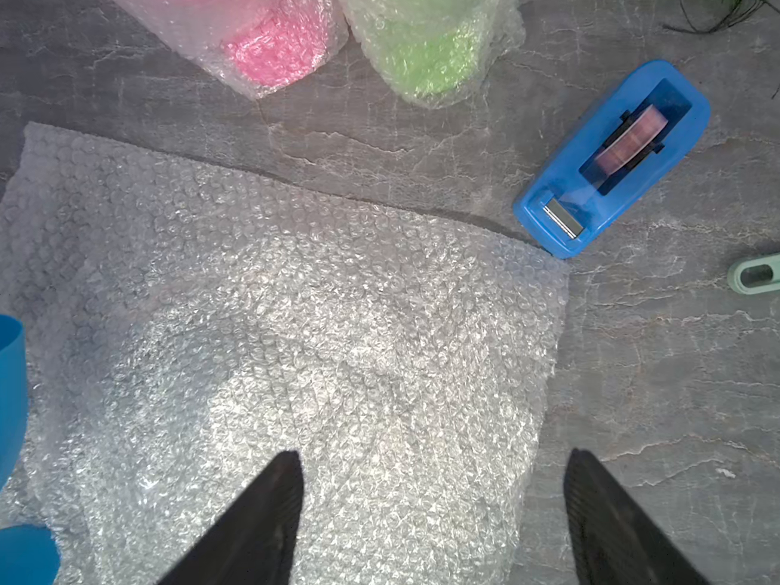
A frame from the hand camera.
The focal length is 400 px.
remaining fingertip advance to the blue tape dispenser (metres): 0.168
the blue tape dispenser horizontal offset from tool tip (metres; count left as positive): -0.110
